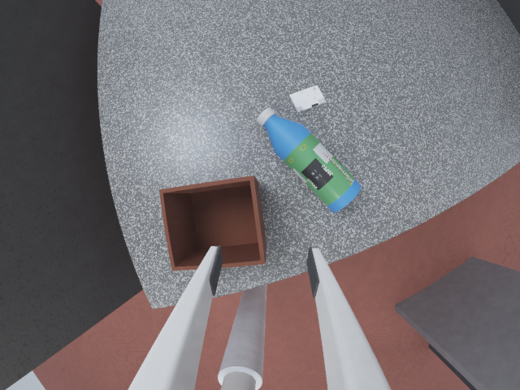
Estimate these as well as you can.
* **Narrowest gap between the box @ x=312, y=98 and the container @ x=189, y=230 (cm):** 12.9
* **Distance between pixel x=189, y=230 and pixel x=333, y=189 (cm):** 21.6
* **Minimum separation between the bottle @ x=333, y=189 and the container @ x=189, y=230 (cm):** 4.6
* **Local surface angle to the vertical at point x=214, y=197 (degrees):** 90
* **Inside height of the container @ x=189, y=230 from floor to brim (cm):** 9.9
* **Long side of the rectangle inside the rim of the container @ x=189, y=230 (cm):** 10.6
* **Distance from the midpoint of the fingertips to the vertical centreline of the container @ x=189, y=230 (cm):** 6.6
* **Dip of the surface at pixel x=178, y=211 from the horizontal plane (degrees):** 90
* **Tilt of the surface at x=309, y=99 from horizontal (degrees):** 0
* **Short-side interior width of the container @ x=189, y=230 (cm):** 9.1
